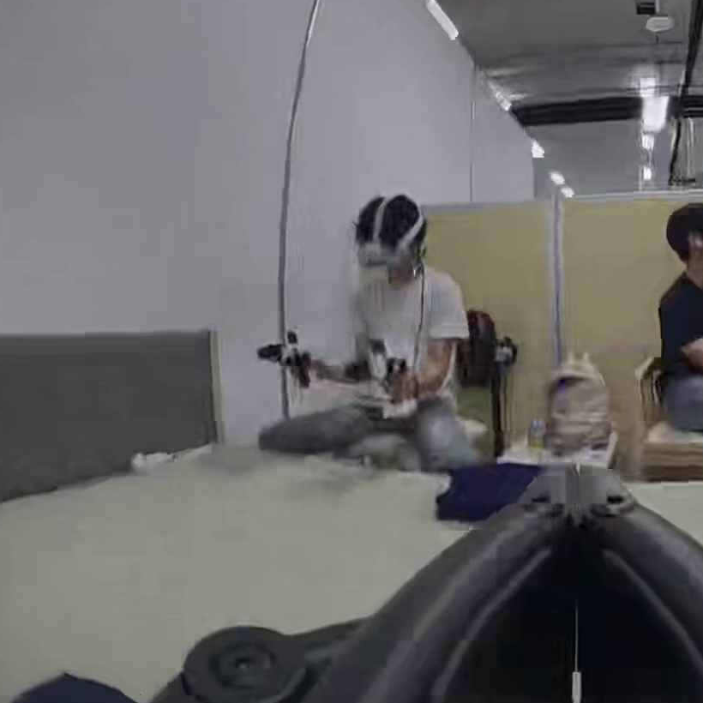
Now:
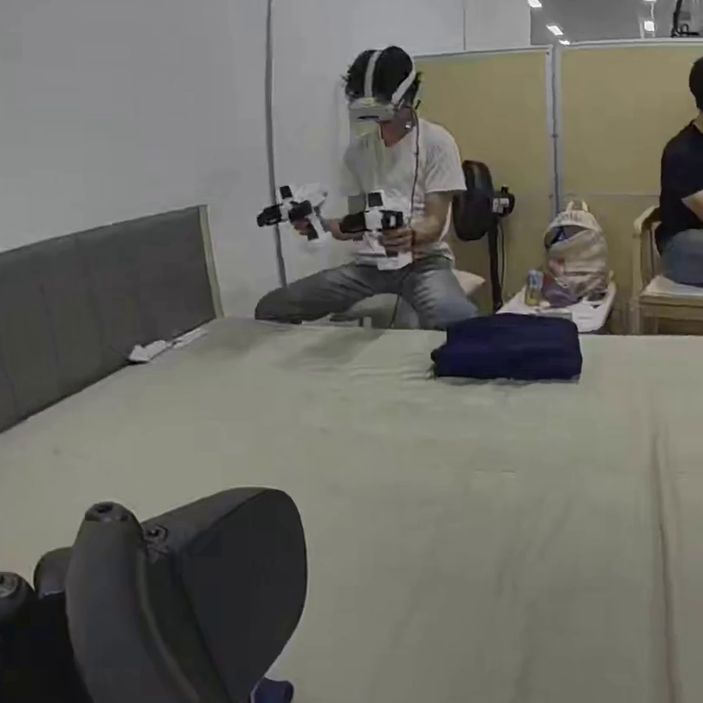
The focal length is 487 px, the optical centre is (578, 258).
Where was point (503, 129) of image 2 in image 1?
[506, 279]
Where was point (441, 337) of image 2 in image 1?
[444, 482]
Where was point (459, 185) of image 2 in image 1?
[462, 333]
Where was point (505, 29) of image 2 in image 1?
[509, 181]
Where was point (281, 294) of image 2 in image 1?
[284, 427]
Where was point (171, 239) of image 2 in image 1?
[180, 357]
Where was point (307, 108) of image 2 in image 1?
[318, 251]
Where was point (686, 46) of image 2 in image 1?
[680, 195]
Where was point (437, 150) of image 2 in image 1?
[442, 297]
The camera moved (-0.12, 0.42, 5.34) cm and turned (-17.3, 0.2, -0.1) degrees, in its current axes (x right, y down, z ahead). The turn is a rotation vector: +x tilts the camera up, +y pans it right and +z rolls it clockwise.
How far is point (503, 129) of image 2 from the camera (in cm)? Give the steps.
In image 1: (506, 279)
Lens distortion: small
Corrected for the turn = (506, 279) rotated by (17.3, -0.2, 0.1) degrees = (502, 129)
Disparity in x = 502 − 503 = -1 px, too small to triangulate
Estimated depth ≈ 213.9 cm
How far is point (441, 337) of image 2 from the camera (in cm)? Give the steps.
In image 1: (444, 482)
Lens distortion: too large to triangulate
Estimated depth ≈ 120.5 cm
